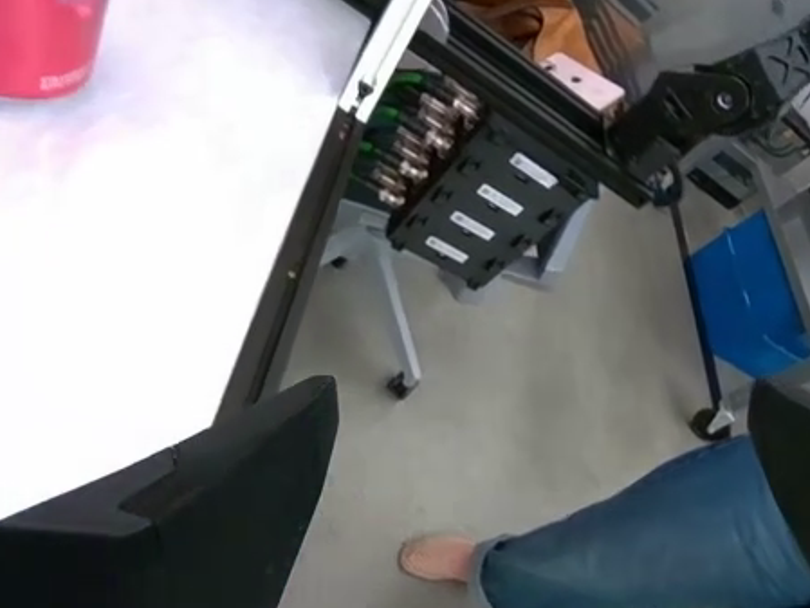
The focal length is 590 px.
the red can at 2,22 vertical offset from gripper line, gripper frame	up: 77mm
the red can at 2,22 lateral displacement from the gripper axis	left: 181mm
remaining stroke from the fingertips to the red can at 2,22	127mm
